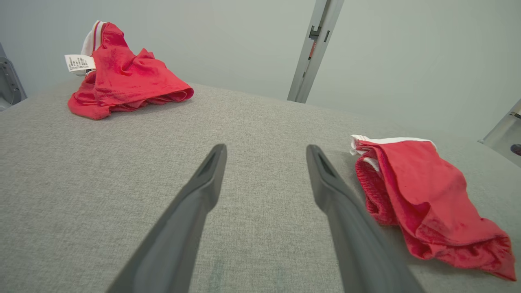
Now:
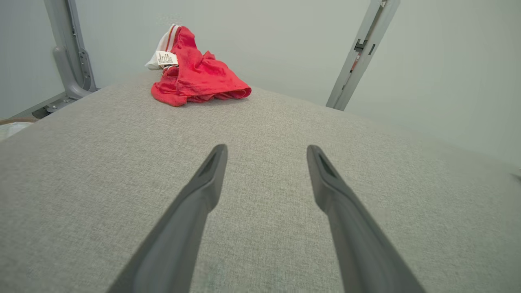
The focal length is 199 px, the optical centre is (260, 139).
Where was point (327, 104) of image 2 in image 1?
[289, 93]
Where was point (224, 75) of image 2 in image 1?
[158, 75]
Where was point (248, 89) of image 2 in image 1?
[189, 90]
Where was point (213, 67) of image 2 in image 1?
[146, 68]
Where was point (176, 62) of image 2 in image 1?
[92, 66]
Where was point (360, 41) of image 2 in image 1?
[314, 28]
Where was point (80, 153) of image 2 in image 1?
out of view
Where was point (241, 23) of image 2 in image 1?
[186, 15]
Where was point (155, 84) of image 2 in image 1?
[74, 95]
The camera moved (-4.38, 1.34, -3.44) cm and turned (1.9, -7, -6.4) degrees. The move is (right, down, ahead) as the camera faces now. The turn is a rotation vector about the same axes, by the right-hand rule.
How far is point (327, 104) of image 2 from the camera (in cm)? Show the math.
In image 1: (289, 93)
Lens distortion: small
Corrected for the turn = (289, 93) rotated by (-1.9, 7, 6.4) degrees = (319, 104)
Shift in x = 319 - 327 = -8 px, too small to triangulate
Depth ≈ 76.6 cm
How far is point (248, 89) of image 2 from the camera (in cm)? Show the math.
In image 1: (189, 90)
Lens distortion: small
Corrected for the turn = (189, 90) rotated by (-1.9, 7, 6.4) degrees = (221, 92)
Shift in x = 221 - 248 = -27 px
Pixels from centre = 221 - 260 = -39 px
Depth = (focal length × move right - pixels from centre × move ahead) / shift = (199 × (-4.38) - (-39) × (-3.44)) / (-27) = (-871.62 - 134.16) / (-27) = -1005.78 / (-27) = 37.3 cm
